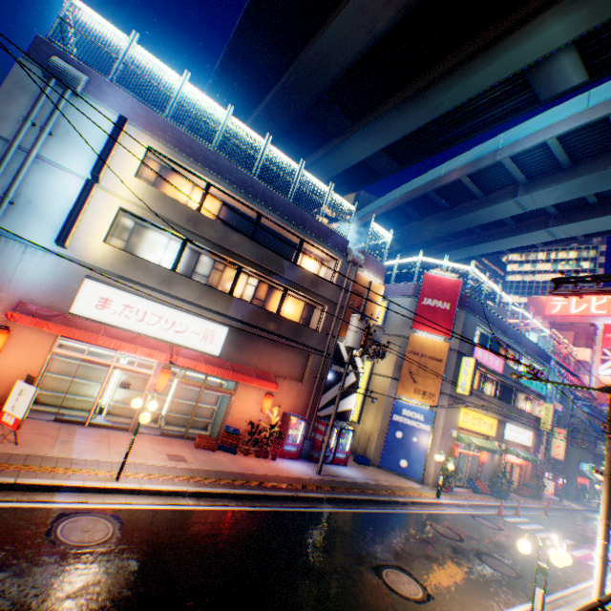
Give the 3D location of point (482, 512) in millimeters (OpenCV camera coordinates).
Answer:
(10226, 11935, 17641)

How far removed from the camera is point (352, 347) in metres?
15.3

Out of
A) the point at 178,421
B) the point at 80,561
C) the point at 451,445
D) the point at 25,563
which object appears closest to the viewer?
the point at 25,563

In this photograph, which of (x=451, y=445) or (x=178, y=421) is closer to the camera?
(x=178, y=421)

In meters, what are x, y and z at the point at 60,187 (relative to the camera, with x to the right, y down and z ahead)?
(-8.95, -4.31, 11.16)

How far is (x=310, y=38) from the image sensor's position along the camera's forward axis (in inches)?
827

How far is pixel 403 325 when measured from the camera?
71.3 ft

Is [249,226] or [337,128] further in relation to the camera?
[337,128]

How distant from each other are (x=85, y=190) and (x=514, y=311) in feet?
239

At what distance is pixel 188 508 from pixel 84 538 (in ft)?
9.12

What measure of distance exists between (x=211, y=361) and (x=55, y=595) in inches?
358

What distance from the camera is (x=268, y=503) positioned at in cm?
1038

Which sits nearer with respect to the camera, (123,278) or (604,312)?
(123,278)

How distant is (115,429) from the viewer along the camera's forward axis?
40.0 ft

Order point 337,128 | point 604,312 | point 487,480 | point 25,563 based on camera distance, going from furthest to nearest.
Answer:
point 604,312 > point 337,128 > point 487,480 > point 25,563

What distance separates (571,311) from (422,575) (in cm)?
6708

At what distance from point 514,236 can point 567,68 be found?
15227mm

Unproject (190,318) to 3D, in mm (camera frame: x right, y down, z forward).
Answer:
(-5228, 586, 13883)

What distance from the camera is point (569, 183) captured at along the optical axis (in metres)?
22.6

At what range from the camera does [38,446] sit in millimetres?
9008

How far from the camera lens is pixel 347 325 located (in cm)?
1855

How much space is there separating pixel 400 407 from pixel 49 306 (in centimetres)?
1921

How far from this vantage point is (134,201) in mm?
12469
